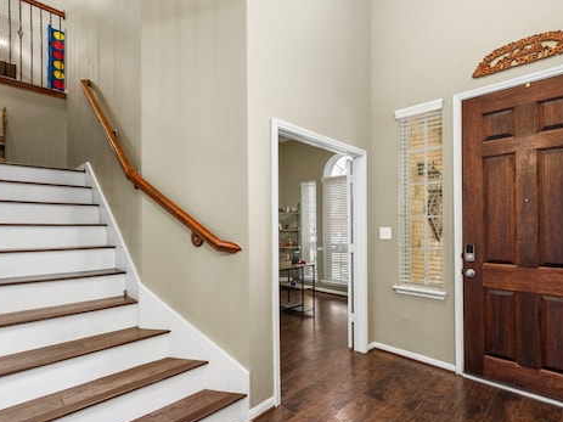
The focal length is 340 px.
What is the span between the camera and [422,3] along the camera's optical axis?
325cm

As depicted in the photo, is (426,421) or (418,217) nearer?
(426,421)

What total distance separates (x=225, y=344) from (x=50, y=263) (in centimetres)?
152

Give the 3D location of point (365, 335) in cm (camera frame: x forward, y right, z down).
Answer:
(335, 87, 128)

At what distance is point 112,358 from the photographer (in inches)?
83.2

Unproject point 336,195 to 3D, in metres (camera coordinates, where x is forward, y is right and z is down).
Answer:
(6.67, 1.10, -0.30)

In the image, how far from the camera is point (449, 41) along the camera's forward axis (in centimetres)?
305

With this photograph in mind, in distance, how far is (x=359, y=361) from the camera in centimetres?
316

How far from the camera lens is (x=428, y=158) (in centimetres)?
316

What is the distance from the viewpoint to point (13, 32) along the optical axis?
20.6 feet

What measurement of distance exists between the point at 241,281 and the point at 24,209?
82.5 inches

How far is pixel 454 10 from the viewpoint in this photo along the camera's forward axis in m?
3.03

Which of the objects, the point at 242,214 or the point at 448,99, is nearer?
the point at 242,214

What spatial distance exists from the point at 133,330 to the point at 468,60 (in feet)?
11.5

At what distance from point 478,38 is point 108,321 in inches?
145

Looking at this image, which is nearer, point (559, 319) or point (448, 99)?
point (559, 319)

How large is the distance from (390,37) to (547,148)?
1893 millimetres

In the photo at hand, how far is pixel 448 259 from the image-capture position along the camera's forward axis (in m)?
2.96

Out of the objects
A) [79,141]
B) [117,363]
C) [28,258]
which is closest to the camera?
[117,363]

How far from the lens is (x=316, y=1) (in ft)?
9.85

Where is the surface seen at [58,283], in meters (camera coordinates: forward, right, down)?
(2.42, -1.56, 0.52)

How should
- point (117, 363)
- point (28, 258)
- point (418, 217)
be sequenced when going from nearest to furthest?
point (117, 363) < point (28, 258) < point (418, 217)

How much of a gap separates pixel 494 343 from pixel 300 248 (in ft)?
15.3
